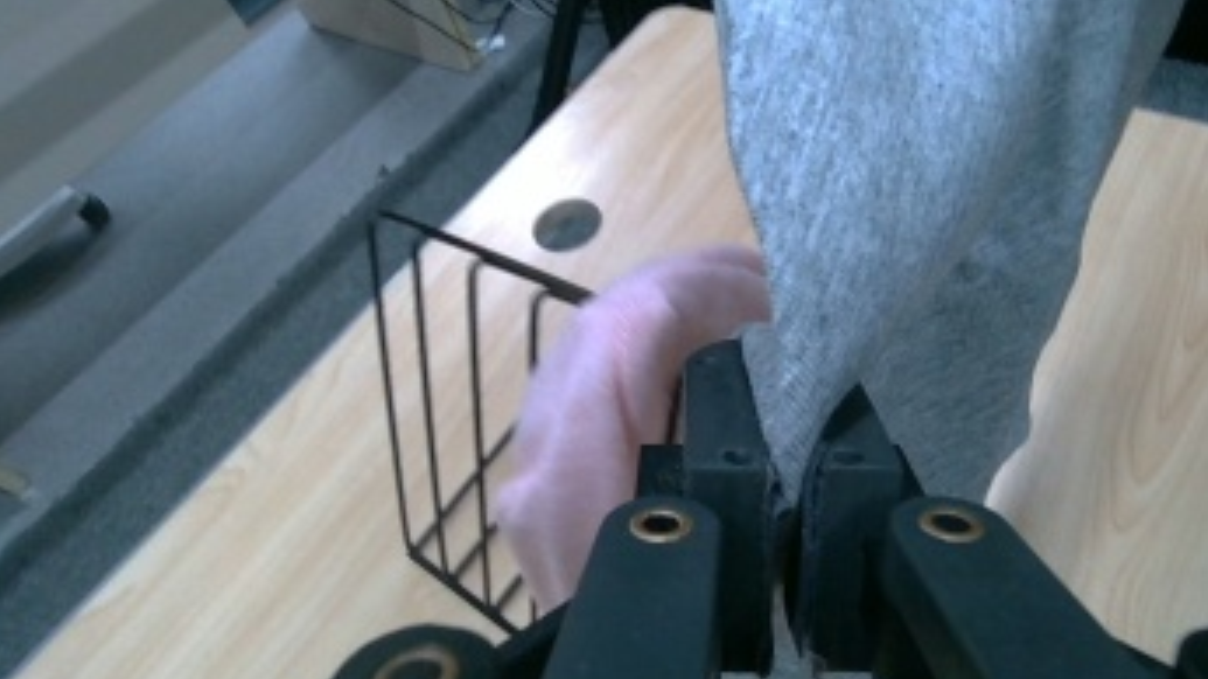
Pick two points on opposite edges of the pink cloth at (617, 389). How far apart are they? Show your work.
Physical size ≈ 12.2 cm
Endpoints: (509, 542), (720, 246)
Apparent size = sqrt((720 - 509)^2 + (542 - 246)^2) = 364 px
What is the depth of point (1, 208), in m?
1.087
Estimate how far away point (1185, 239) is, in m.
0.442
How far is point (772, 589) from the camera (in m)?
0.083
